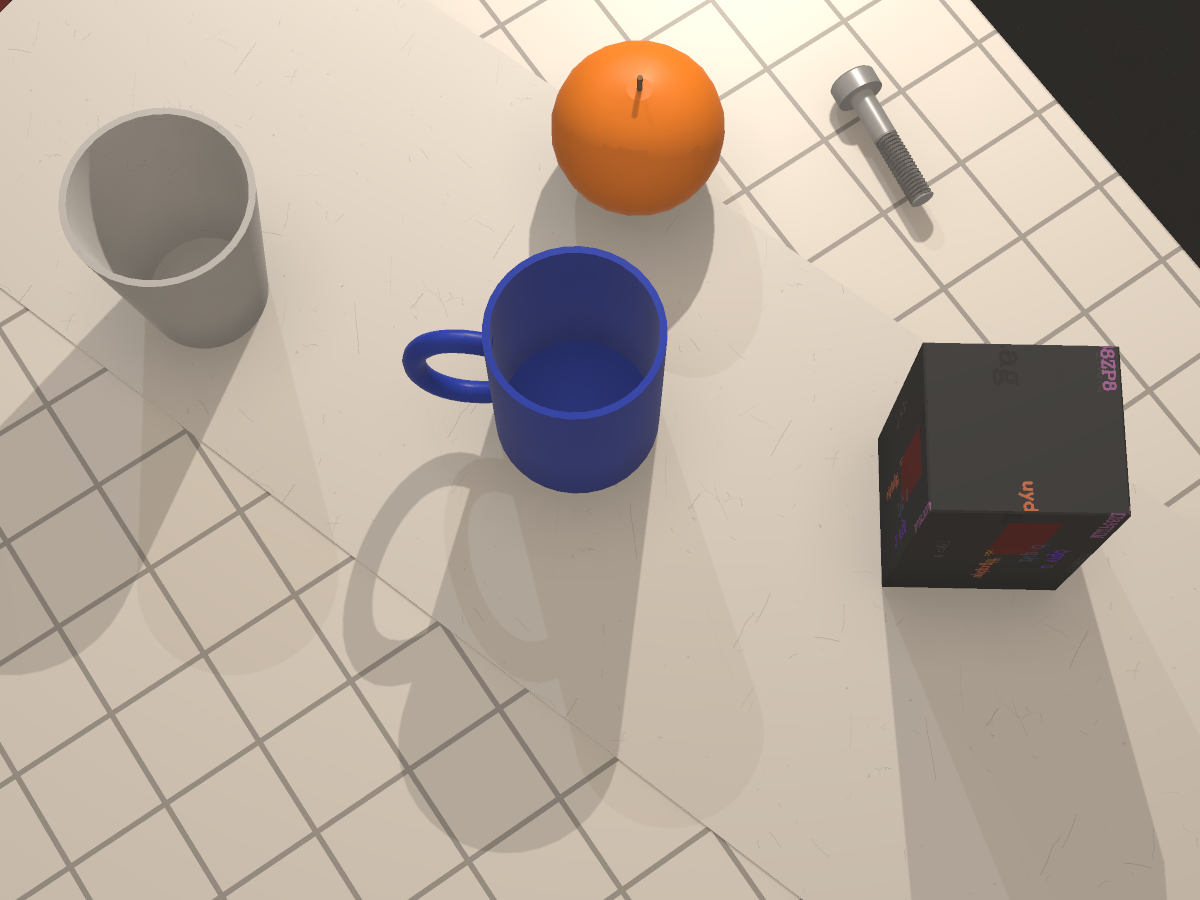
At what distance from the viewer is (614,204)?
0.828 m

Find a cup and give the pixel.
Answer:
[170,223]

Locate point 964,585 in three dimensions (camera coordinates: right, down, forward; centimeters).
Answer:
(16.0, 5.9, 80.4)

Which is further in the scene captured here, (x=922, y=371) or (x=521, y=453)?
(x=521, y=453)

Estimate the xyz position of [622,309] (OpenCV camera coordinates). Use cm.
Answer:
(1.0, -6.0, 78.8)

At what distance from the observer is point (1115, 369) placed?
711 millimetres

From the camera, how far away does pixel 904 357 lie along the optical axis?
0.844 meters

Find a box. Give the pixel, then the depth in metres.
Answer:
(1002,465), 0.699 metres

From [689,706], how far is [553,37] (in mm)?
334

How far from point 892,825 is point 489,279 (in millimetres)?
307

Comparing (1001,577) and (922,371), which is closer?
(922,371)

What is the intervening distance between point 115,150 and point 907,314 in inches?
14.25

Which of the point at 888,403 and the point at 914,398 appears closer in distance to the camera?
the point at 914,398

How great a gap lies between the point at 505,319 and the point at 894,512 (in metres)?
0.184

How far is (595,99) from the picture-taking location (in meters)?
0.806

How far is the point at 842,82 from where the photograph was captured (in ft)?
2.840

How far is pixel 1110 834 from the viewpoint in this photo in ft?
2.552

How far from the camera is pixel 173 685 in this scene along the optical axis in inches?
31.40

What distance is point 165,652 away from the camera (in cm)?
80.2
